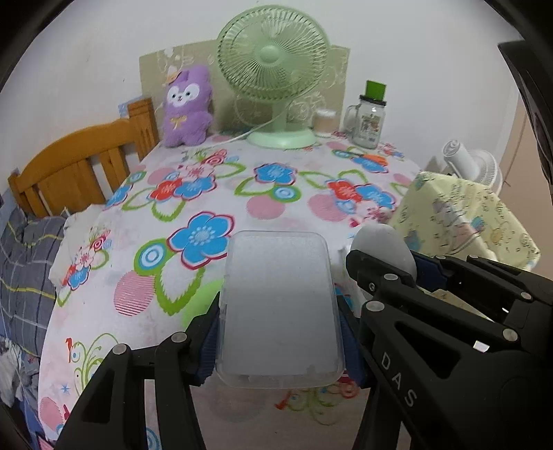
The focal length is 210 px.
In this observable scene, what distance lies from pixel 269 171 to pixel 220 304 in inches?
12.09

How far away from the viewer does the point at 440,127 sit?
570 millimetres

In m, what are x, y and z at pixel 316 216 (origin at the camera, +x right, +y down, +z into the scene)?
(0.050, -0.034, 0.278)

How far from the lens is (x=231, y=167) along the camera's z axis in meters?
0.37

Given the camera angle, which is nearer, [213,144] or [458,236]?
[458,236]

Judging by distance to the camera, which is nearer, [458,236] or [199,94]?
[458,236]

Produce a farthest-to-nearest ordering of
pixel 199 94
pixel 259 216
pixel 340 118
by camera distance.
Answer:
1. pixel 340 118
2. pixel 199 94
3. pixel 259 216

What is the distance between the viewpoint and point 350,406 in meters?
0.12

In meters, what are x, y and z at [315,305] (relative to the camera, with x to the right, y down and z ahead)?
(0.017, 0.030, 0.097)

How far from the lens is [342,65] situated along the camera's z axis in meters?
0.43

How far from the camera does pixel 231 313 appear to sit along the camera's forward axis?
3.67 inches

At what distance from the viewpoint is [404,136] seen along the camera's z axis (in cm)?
60.8

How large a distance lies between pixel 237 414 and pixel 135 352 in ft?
0.34

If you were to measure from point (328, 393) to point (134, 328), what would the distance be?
0.18 m

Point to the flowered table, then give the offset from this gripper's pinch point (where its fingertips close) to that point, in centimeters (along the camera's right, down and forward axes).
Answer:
(214, 193), offset (-9.7, -10.8, 17.9)

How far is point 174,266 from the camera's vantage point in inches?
8.37

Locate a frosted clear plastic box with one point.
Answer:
(280,304)

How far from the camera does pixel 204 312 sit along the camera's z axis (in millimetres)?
175

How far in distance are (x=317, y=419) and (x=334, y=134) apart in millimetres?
637
